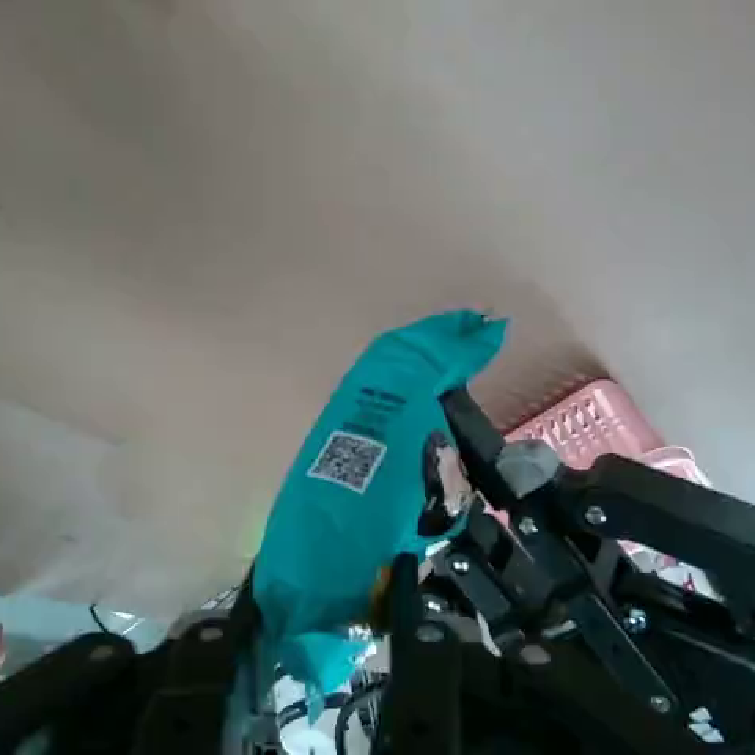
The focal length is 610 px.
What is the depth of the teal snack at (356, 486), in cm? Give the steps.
Real size ~ 3.2 cm
Endpoints: (297, 456), (418, 517)
Size in the image = sqrt((418 - 297)**2 + (517 - 456)**2) = 136 px
Depth = focal length * real size / size in the image = 610 * 3.2 / 136 = 14.4 cm
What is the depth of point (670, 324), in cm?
71.9
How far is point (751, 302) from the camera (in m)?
0.72
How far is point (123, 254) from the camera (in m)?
0.50
